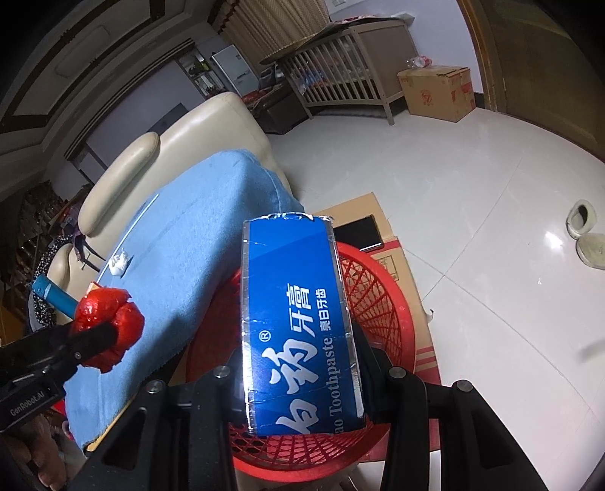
Measured from the camera, the blue toothpaste box located at (295,310) is 8.6 centimetres away.
Of point (221,102) and the basket located at (390,302), the one with the larger depth is point (221,102).
In the depth comparison of point (306,425) and point (356,130), the closer one is point (306,425).
Point (343,236) appears at a camera distance of 41.7 centimetres.
Between the basket located at (390,302) and the blue toothpaste box located at (295,310), the distance is 12.6 centimetres.
The distance of point (356,130) from point (221,102) is about 128.3 centimetres.
